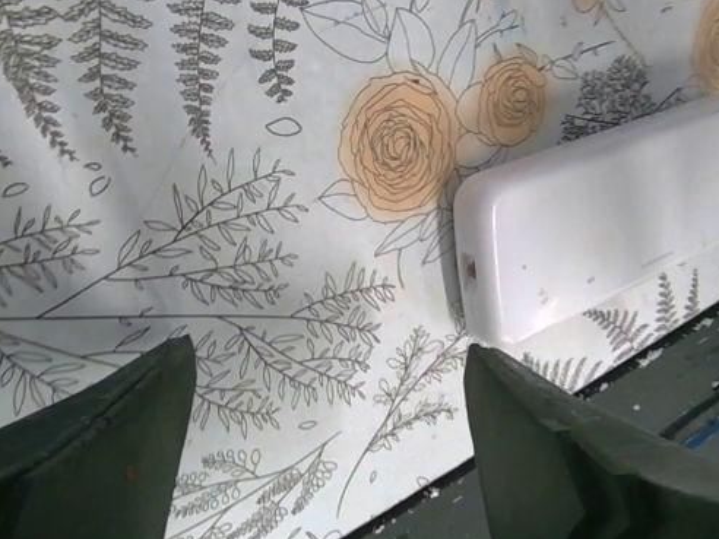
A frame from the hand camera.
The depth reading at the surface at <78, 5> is thirteen centimetres.
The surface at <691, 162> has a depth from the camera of twenty-two centimetres.
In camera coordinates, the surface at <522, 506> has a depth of eleven centimetres.
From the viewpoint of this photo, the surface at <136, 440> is eleven centimetres away.
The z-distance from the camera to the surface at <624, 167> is twenty centimetres.
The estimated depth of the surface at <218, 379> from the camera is sixteen centimetres.
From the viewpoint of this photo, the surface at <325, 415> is eighteen centimetres away.
